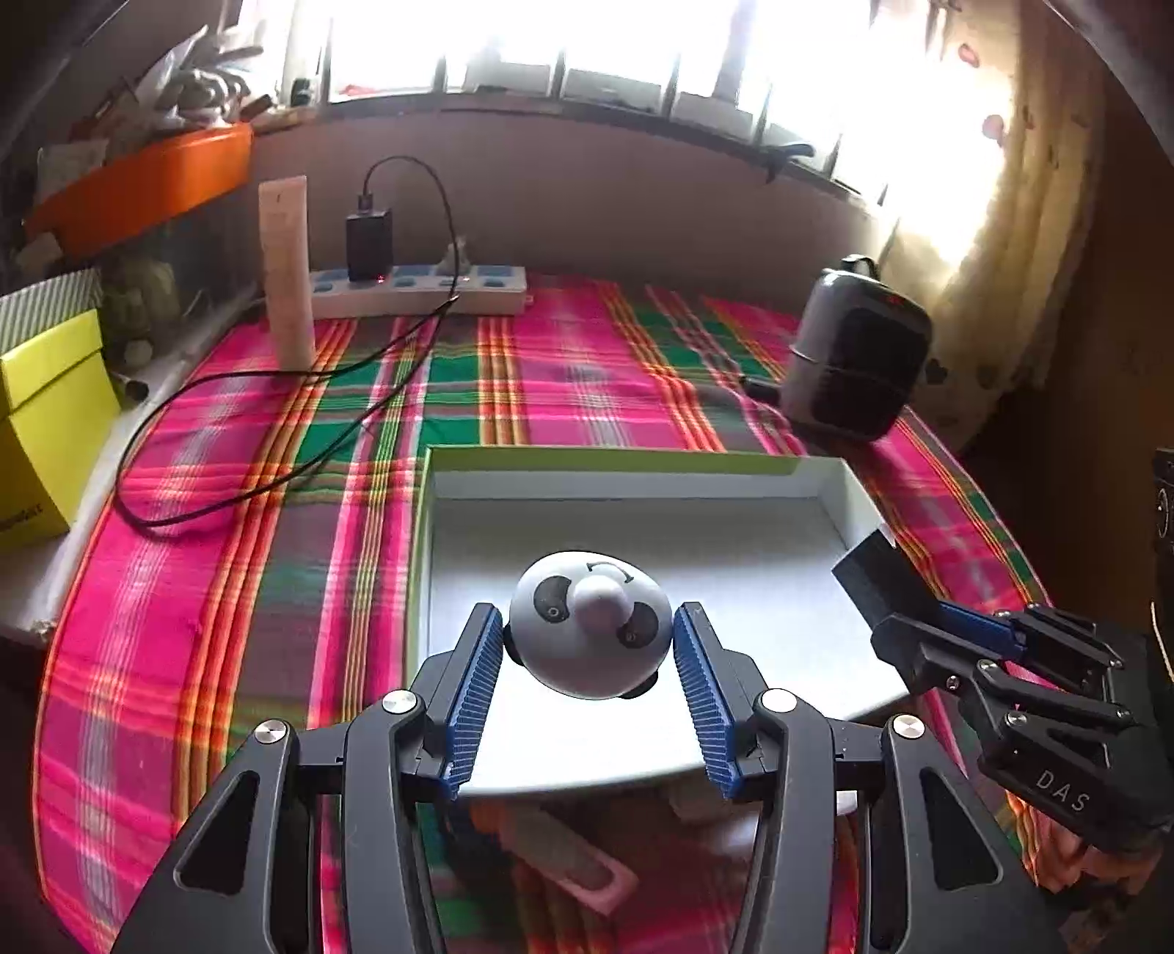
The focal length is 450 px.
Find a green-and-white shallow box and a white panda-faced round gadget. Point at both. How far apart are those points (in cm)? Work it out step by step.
Green-and-white shallow box: pixel (743, 534), depth ≈ 23.8 cm
White panda-faced round gadget: pixel (588, 617), depth ≈ 11.1 cm
Difference in the image plane ≈ 8.6 cm
Depth difference = 23.8 - 11.1 = 12.7 cm
Distance = sqrt(difference in the image plane^2 + depth difference^2) = sqrt(8.6^2 + 12.7^2) = 15.3 cm
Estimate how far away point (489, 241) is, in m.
0.470
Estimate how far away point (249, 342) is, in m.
0.307
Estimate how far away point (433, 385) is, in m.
0.288
